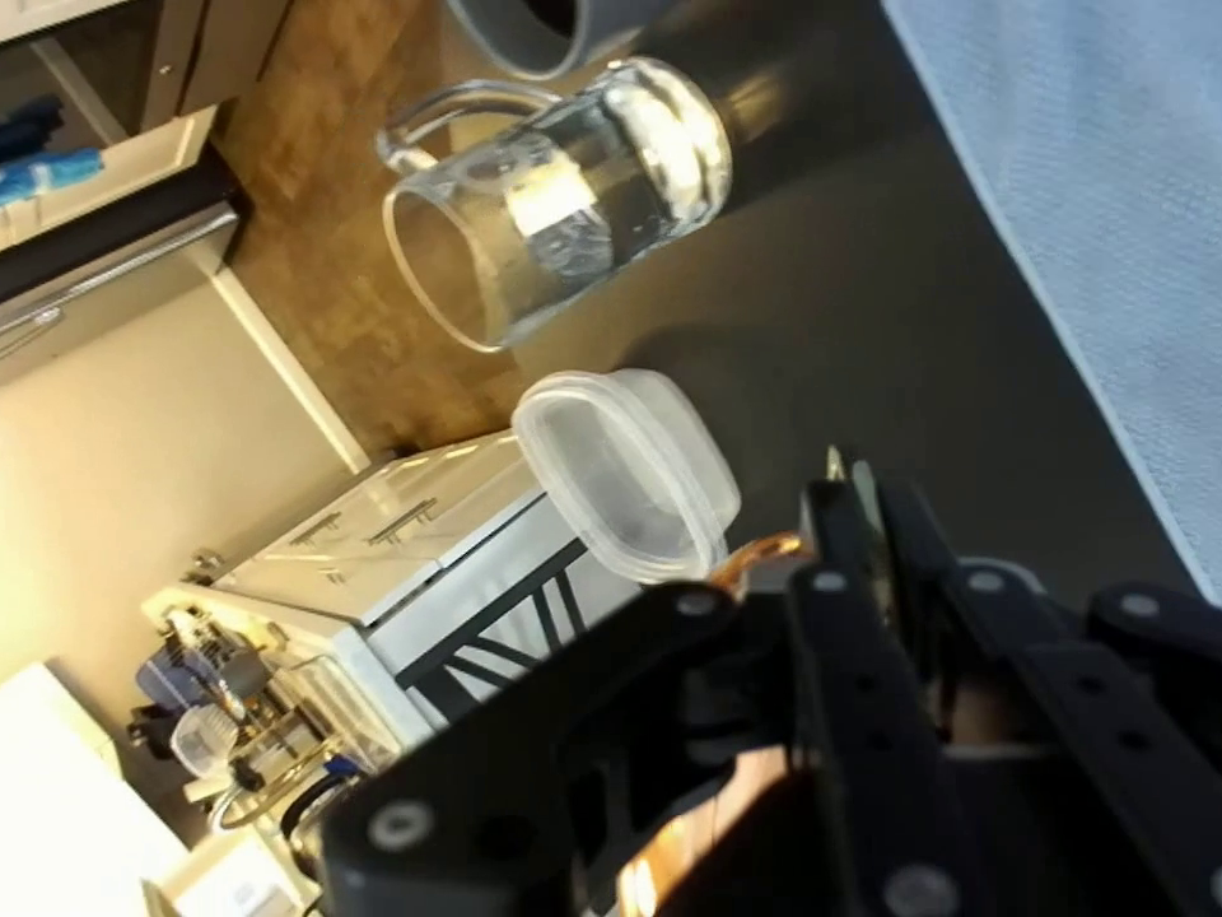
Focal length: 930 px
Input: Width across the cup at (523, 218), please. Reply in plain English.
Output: Around 17.3 centimetres across.
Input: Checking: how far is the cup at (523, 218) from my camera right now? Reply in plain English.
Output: I'd estimate 43.5 centimetres.
